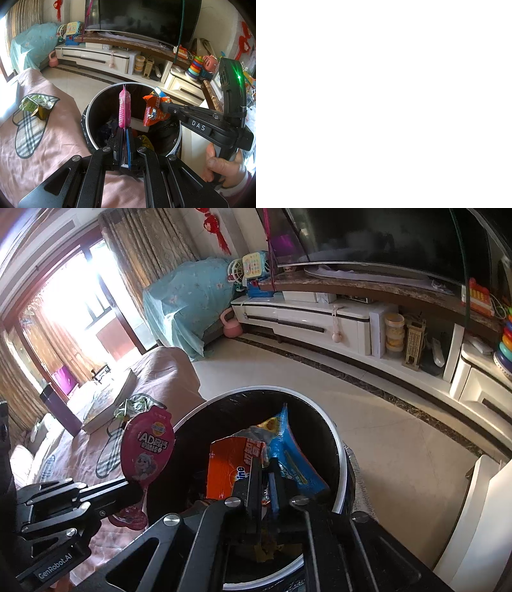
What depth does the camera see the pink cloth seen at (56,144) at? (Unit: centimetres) Roughly 14.9 cm.
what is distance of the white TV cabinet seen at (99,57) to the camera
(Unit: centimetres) Roughly 92.6 cm.
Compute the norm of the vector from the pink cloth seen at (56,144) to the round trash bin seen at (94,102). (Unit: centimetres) Roughly 12.0 cm.
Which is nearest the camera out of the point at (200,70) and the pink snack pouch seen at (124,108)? The pink snack pouch seen at (124,108).
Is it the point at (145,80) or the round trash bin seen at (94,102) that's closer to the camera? The round trash bin seen at (94,102).
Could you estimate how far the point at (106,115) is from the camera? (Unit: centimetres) Roughly 24.6 cm.
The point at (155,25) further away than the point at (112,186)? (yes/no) Yes.
